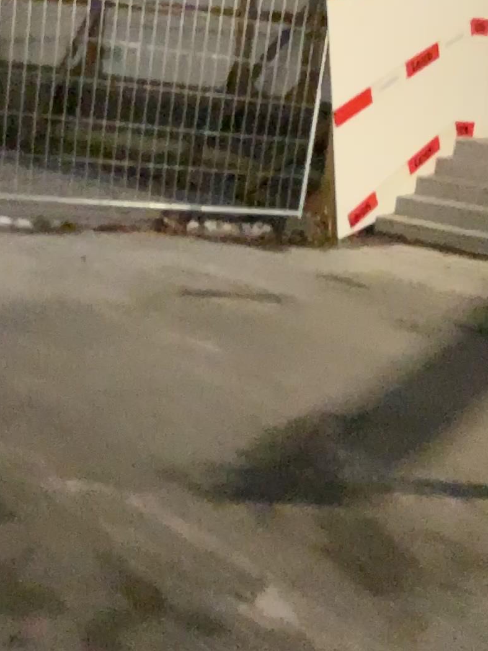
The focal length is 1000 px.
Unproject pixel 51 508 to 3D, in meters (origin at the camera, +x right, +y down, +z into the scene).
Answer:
(-0.60, 0.57, 3.12)

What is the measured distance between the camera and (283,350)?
15.4 ft

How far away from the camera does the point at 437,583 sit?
9.43ft

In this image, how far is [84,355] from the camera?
4.43m

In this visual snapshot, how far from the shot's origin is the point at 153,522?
3.09m

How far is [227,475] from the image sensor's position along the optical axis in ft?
11.3

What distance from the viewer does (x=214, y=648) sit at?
2488mm

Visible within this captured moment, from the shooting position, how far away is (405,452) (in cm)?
375

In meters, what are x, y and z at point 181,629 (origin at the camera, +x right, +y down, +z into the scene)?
(-0.16, 0.77, 2.55)

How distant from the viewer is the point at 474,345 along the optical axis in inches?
199

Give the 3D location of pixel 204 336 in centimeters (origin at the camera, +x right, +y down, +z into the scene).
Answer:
(-19, 5, 476)

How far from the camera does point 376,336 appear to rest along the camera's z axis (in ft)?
16.4
